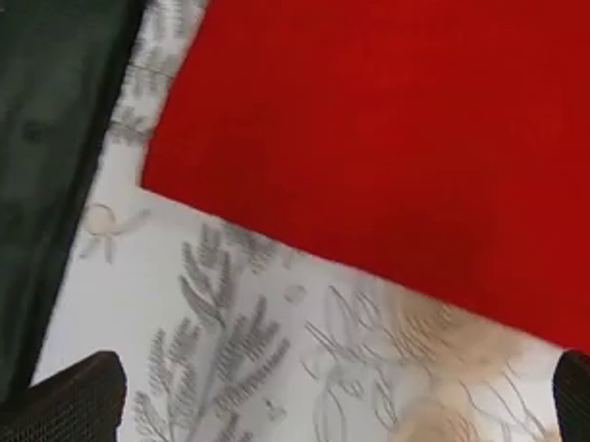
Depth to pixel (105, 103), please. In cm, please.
about 21.6 cm
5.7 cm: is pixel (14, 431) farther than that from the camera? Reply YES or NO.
YES
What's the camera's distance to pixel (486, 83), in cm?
about 21.1 cm
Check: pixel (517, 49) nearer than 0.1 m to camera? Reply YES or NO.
NO
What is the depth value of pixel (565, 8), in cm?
about 21.3 cm
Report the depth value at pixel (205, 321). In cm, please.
about 21.4 cm
